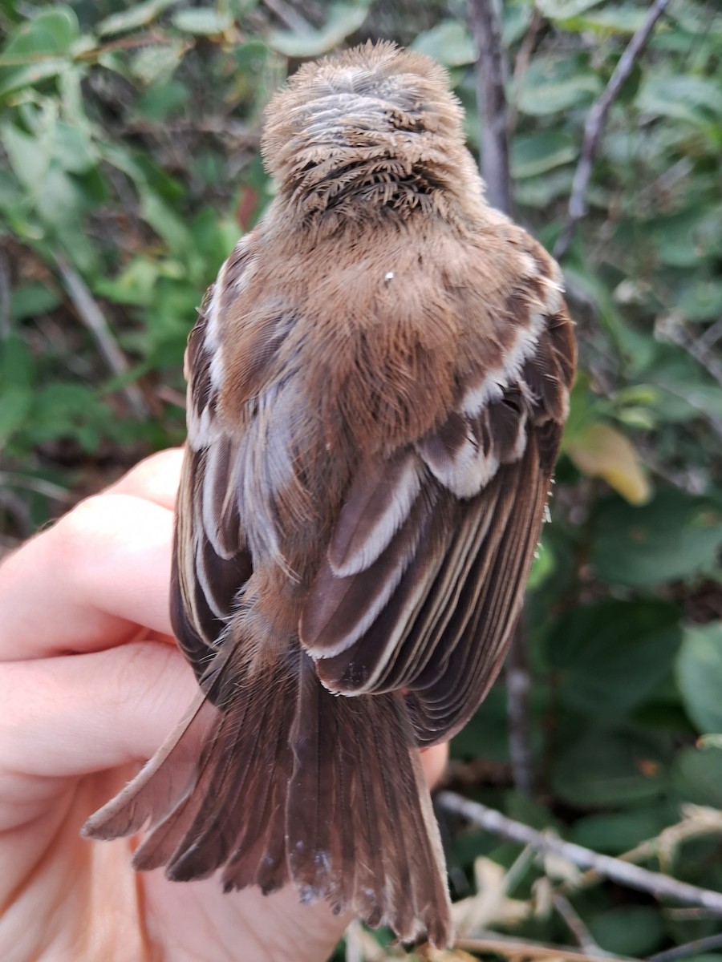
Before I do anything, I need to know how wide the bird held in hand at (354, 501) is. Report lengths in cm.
5.9
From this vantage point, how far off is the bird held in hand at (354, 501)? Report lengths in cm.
17.2
